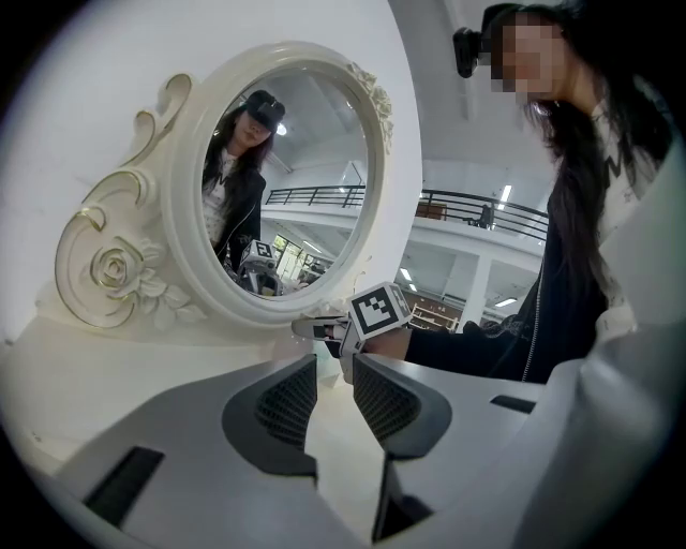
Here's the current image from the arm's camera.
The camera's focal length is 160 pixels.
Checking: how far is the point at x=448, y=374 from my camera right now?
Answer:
7 cm
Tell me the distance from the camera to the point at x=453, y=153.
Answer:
303 cm
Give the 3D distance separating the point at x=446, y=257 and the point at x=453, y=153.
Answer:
286 cm
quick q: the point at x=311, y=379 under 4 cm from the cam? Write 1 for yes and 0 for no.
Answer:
0
